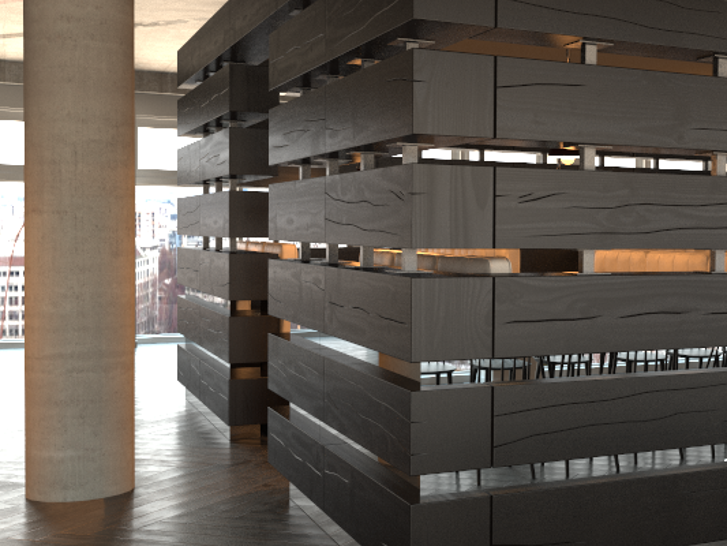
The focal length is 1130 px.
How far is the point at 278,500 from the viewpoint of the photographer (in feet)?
19.8

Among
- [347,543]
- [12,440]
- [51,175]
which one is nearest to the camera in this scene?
[347,543]

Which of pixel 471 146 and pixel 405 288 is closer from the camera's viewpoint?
pixel 405 288

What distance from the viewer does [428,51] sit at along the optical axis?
3931 millimetres

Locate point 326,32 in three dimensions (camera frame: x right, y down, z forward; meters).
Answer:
(-0.14, -1.02, 5.06)

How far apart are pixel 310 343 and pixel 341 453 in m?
0.82

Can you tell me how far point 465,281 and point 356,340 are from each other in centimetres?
76

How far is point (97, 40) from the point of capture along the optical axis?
620 cm

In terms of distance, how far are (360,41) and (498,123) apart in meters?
0.80

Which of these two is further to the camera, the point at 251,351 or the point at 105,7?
the point at 251,351

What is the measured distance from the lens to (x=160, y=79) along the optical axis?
1406 centimetres

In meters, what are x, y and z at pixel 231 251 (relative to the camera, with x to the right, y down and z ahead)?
(-0.81, -0.14, 8.00)

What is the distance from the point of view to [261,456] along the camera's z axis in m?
7.21

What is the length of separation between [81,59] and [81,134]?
1.20 ft

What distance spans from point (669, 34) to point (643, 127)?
373 millimetres

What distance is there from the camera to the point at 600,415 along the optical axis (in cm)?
415

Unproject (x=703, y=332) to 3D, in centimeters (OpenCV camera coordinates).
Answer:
(129, 23, 425)

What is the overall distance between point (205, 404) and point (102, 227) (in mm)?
2460

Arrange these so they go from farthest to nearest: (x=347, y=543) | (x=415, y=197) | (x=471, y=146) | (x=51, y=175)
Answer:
(x=471, y=146), (x=51, y=175), (x=347, y=543), (x=415, y=197)

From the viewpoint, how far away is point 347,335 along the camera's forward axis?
15.6 feet

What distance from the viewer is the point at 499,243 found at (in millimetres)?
4018

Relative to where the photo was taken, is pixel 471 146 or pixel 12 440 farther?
pixel 471 146

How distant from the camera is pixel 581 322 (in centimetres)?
411
